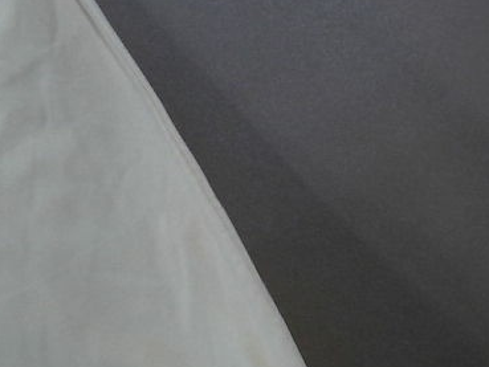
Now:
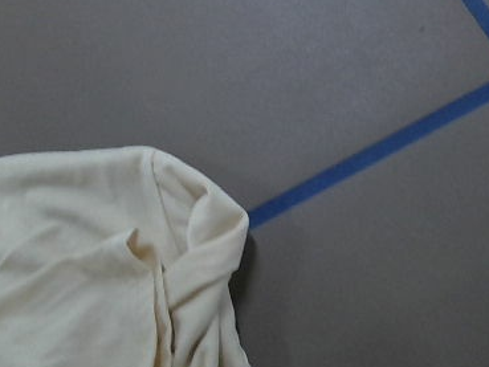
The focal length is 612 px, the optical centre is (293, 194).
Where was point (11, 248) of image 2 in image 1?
out of view
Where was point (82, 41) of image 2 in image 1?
out of view
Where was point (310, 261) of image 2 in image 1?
out of view
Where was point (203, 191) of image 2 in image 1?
out of view
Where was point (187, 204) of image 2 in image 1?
out of view
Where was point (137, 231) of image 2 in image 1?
out of view
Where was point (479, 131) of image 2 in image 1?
out of view
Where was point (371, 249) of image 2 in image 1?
out of view
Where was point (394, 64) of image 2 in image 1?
out of view
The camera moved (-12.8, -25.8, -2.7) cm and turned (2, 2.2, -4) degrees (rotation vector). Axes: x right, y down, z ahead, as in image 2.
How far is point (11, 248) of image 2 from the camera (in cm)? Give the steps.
Same point in image 1: out of view, so can't triangulate
Depth by eye ≈ 34.8 cm
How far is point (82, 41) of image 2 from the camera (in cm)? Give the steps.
Same point in image 1: out of view, so can't triangulate
Depth by eye ≈ 38.0 cm
